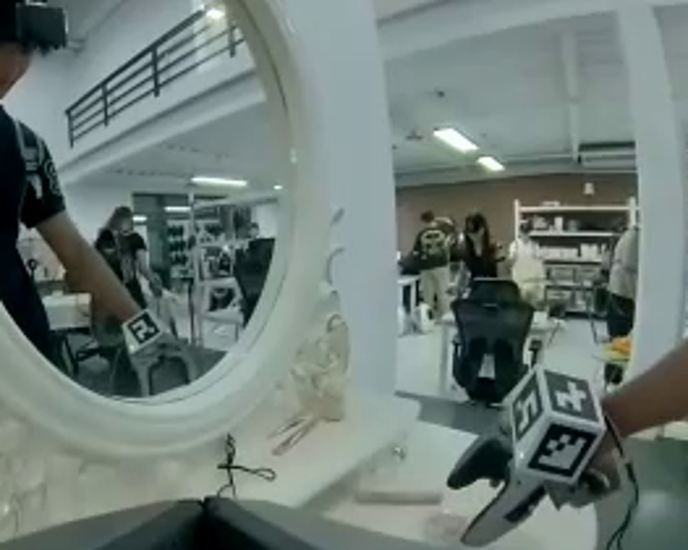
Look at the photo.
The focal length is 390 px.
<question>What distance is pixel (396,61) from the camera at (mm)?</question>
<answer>3467 mm.</answer>
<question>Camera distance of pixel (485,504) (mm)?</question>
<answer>Roughly 535 mm from the viewpoint.</answer>
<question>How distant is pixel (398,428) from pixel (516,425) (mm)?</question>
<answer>Approximately 227 mm.</answer>
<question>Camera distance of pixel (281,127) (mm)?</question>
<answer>Somewhere near 599 mm.</answer>
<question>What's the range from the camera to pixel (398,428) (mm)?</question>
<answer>Estimated at 583 mm.</answer>
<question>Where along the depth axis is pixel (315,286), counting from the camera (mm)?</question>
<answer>Estimated at 604 mm.</answer>
